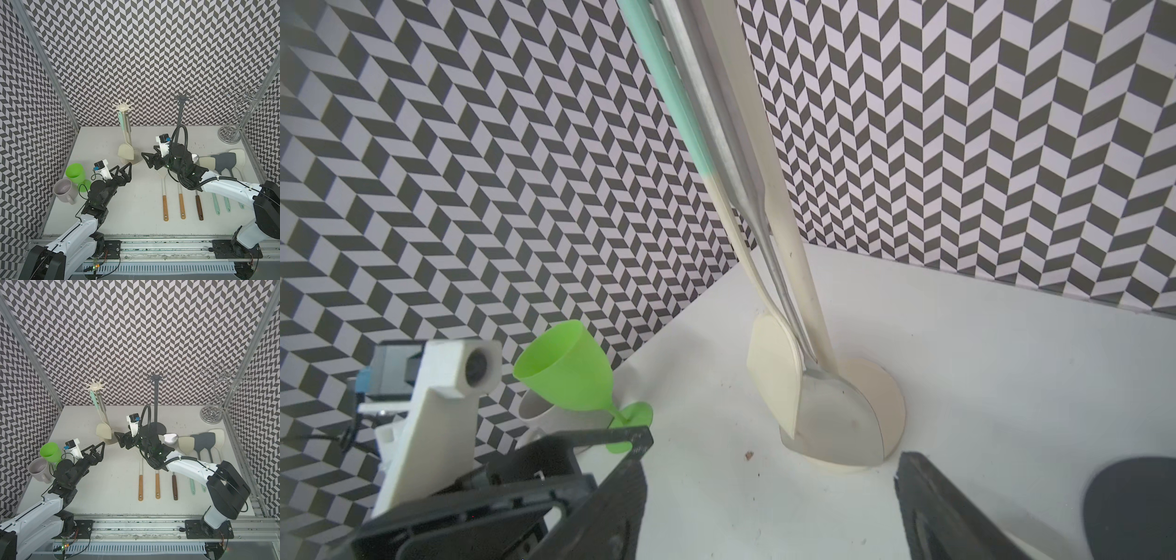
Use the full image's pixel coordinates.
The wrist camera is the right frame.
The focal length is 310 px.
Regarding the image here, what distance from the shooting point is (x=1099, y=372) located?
1.039 feet

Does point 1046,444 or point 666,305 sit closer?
point 1046,444

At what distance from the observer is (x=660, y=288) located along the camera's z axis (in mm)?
680

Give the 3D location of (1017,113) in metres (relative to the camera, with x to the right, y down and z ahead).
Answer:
(0.282, -0.169, 0.321)

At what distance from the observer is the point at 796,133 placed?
20.69 inches

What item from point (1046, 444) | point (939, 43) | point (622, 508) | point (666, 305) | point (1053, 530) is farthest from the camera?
point (666, 305)

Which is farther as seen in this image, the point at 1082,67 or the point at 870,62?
the point at 870,62

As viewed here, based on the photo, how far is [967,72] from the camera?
1.078 feet

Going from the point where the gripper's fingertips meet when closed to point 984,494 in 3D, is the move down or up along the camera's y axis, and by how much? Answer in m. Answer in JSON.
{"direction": "down", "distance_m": 0.116}

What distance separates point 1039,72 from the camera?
293 millimetres

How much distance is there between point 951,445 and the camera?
30.7 cm

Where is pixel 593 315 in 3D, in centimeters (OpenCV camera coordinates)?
(-28.0, 4.7, 59.3)

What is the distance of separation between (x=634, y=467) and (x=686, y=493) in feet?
1.058

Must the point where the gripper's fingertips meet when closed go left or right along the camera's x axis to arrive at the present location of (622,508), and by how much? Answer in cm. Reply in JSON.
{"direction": "left", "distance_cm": 3.6}

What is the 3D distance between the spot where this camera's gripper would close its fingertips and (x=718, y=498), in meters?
0.298

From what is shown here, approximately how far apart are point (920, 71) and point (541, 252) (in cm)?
57.5

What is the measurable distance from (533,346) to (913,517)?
1.501 ft

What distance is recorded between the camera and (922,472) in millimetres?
81

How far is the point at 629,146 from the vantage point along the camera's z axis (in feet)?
1.829

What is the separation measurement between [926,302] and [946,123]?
21.5 centimetres

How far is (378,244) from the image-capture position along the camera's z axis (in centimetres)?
38.9

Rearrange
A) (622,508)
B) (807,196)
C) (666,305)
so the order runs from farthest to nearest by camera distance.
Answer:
(666,305), (807,196), (622,508)

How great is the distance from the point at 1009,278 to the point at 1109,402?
0.562 ft

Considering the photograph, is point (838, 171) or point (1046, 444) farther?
point (838, 171)

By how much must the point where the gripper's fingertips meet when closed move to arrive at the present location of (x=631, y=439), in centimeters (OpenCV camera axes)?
(-9.4, 6.1, 15.6)

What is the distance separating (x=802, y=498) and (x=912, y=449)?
12.0 cm

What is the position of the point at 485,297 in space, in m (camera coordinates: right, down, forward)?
(-0.390, 0.013, 0.476)
